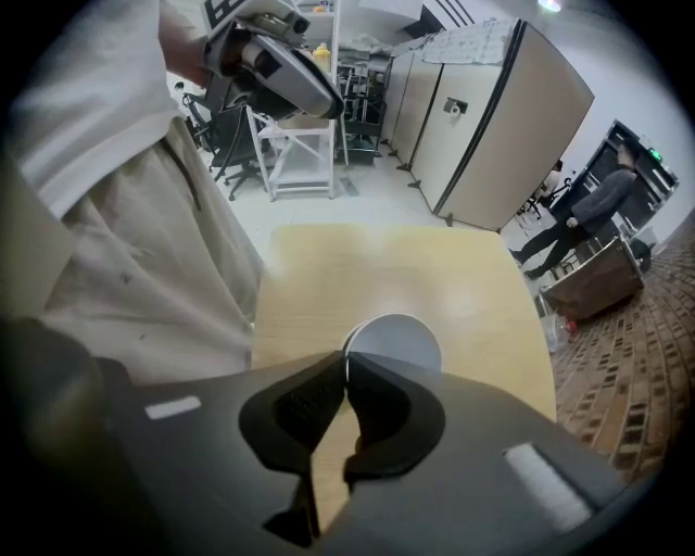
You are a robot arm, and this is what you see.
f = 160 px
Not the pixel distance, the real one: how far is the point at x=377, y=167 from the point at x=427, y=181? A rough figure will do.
0.7 m

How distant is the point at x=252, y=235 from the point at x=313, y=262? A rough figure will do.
1.2 m

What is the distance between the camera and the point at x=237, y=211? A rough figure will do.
1.4 m

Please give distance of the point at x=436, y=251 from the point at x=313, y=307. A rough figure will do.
0.3 m

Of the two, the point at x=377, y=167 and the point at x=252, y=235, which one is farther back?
The point at x=377, y=167

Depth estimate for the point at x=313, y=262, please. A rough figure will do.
0.3 m

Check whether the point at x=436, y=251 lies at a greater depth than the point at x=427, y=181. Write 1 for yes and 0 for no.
0

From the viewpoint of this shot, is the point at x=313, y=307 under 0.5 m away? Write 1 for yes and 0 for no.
1

